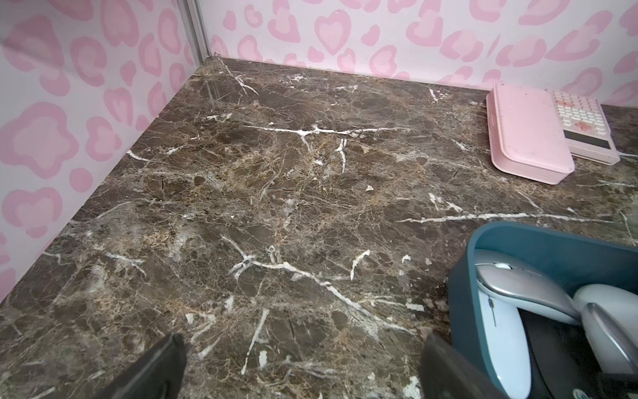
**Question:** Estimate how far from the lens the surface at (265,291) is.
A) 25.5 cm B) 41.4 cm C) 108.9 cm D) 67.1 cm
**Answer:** A

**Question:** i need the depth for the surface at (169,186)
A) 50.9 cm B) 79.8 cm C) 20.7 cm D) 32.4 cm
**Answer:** D

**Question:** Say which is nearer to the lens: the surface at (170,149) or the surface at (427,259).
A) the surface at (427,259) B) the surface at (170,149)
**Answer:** A

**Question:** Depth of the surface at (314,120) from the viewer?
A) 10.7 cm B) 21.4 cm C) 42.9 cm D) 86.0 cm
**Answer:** C

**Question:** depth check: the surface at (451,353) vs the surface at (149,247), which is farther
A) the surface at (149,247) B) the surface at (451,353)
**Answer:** A

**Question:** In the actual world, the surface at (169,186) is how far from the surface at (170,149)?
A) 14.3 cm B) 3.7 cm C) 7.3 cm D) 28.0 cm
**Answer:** C

